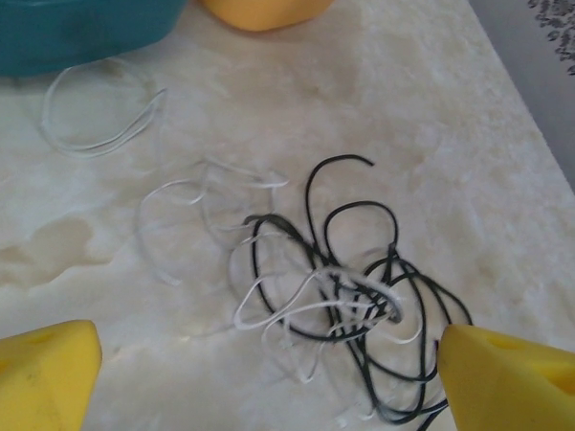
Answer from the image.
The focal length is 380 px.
Only counting the approach direction, the teal bin at (35, 23) is forward of the fingertip plane by 3.8 inches.
Along the gripper's pointing direction, the orange bin at (252, 0) lies ahead of the fingertips by 8.4 inches.
To reach the orange bin at (252, 0), the hand has to go left.
Along its own axes, the gripper should go toward the teal bin at (35, 23) by 3.7 inches left and 2.8 inches up.
Aligning the fingers with the orange bin at (252, 0), as seen in the wrist camera, takes a vertical move of 3.3 inches up.
